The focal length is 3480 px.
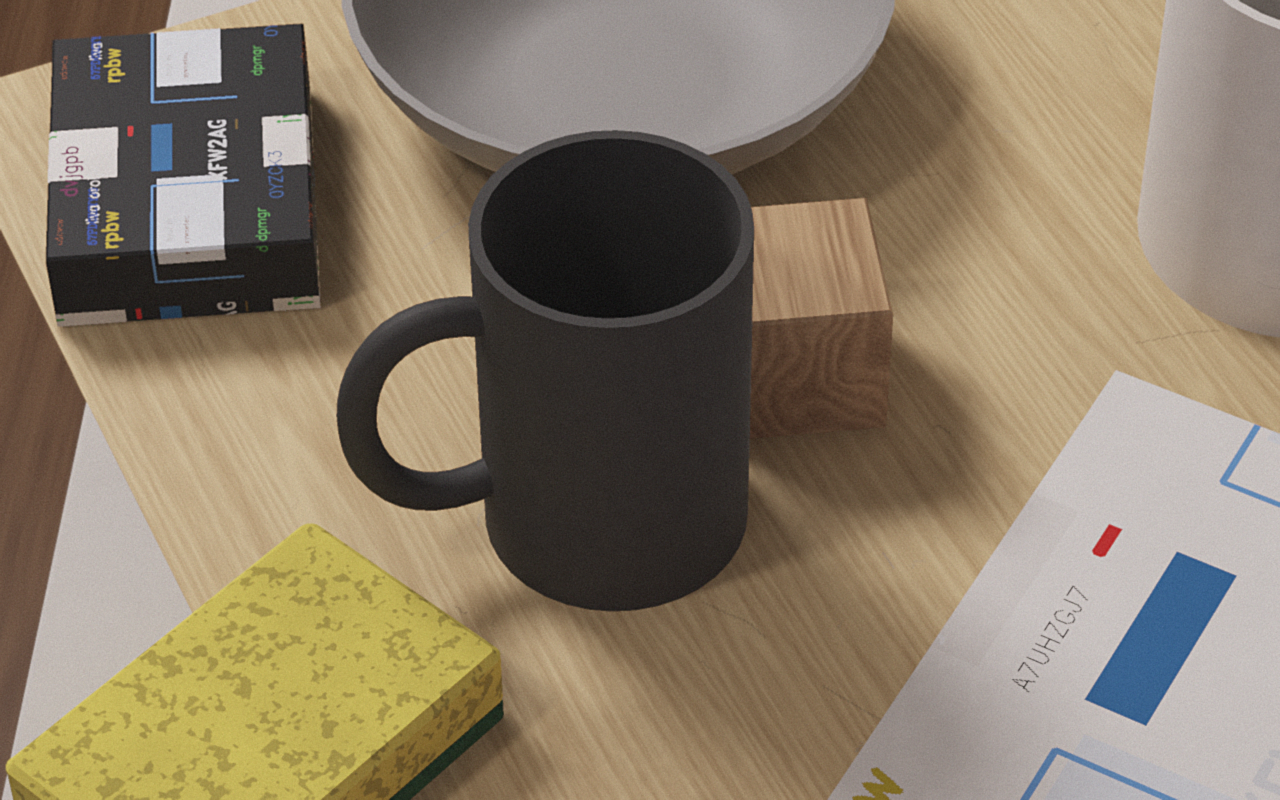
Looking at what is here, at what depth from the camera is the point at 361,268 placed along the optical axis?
3.176 feet

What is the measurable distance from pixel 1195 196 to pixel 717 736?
0.20 metres

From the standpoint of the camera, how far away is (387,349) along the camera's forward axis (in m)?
0.83

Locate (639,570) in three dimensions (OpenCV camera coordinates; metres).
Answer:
(0.000, 0.043, 0.871)

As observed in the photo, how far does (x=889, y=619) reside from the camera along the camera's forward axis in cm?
87.9

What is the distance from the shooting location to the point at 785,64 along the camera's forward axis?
39.94 inches

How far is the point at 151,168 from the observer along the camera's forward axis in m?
0.96

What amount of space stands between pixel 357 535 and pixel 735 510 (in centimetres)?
9.9

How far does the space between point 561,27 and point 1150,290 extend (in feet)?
0.64

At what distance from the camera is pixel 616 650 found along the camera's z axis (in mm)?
873

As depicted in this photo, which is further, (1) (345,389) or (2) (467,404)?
(2) (467,404)

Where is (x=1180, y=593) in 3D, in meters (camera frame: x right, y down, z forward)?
(0.137, 0.049, 0.884)

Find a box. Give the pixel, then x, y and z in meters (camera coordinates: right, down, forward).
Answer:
[181,175], at (-0.126, -0.062, 0.956)

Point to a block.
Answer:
(818, 320)

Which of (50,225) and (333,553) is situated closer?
(333,553)

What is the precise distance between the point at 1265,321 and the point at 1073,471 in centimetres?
7.5

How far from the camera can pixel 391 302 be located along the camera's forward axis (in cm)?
95.9

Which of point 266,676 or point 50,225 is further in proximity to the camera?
point 50,225

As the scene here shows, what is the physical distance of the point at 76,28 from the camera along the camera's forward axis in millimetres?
2050
